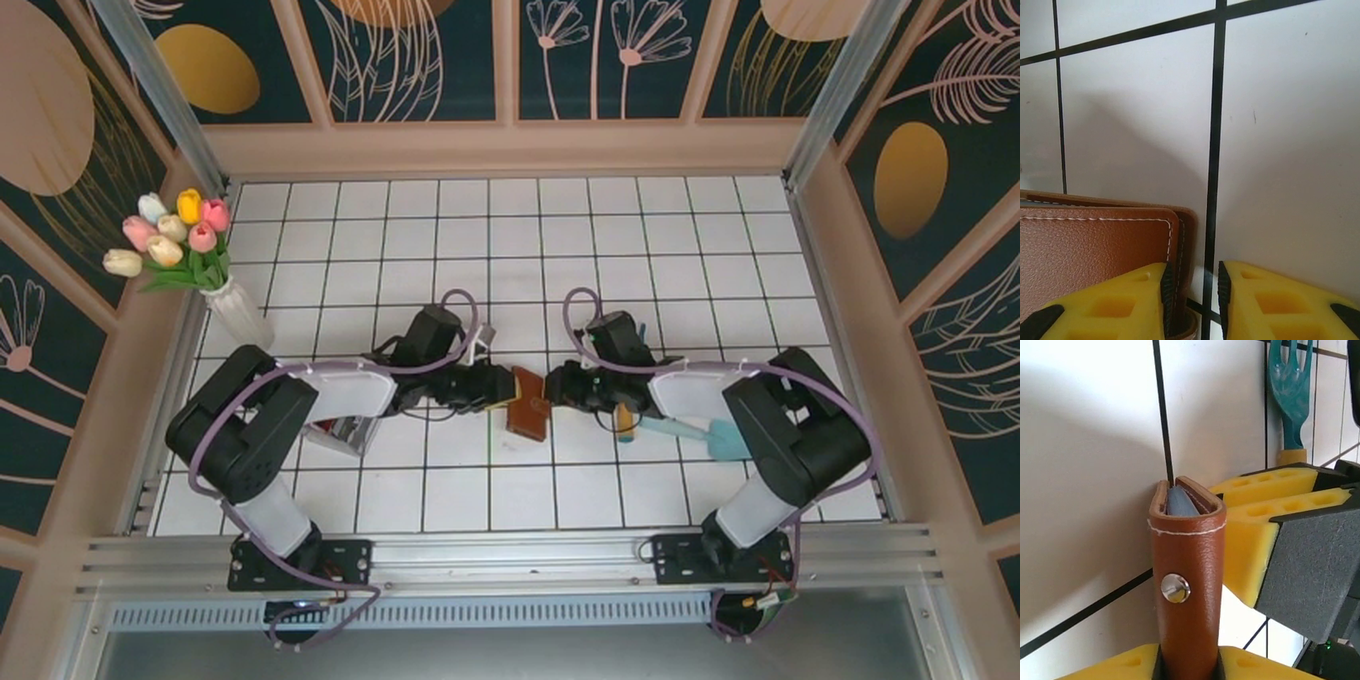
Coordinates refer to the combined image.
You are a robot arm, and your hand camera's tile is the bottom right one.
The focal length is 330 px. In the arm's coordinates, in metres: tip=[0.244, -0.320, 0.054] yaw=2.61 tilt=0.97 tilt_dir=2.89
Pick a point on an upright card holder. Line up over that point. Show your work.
Upright card holder: pixel (1187, 605)
Going straight down, the gripper lands at: (1088, 618)
Gap right in the picture ≈ -0.014 m, ignoring height (the point only appears right of the landing spot because of the viewpoint)
Gap up in the picture ≈ 0.024 m
Picture right, in the arm's axes = (cos(yaw), sin(yaw)) = (cos(2.61), sin(2.61)) = (-0.862, 0.507)
Picture up, in the arm's axes = (-sin(yaw), cos(yaw)) = (-0.507, -0.862)
Move = gap right · picture right + gap up · picture up = -0.014 · (-0.862, 0.507) + 0.024 · (-0.507, -0.862) = (0.000, -0.028) m
New position = tip + move = (0.244, -0.320) + (0.000, -0.028) = (0.244, -0.348) m
Distance to move = √(0.000² + (-0.028)²) = 0.028 m
Lined up to begin with (within 0.02 m)? 0.028 ≥ 0.02, so no
